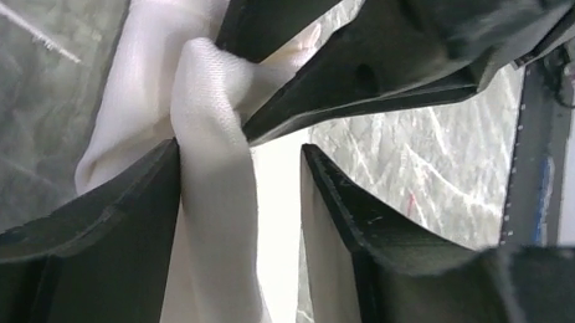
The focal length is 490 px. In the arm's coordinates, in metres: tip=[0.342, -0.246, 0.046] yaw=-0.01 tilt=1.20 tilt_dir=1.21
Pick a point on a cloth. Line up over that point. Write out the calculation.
Cloth: pixel (229, 311)
Where the gripper would land: (179, 159)
Offset right in the image ≈ 0.001 m
Offset up in the image ≈ -0.047 m
Image right, in the arm's axes = (cos(yaw), sin(yaw)) = (cos(-0.01), sin(-0.01)) = (1.000, -0.010)
Image up, in the arm's axes = (-sin(yaw), cos(yaw)) = (0.010, 1.000)
Move = offset right × image right + offset up × image up = 0.001 × (1.000, -0.010) + (-0.047) × (0.010, 1.000) = (0.001, -0.047) m
Target = tip + move = (0.342, -0.246) + (0.001, -0.047) = (0.343, -0.293) m
Length of the move = √(0.001² + (-0.047)²) = 0.047 m
Lined up already (within 0.02 m)? 0.047 ≥ 0.02, so no
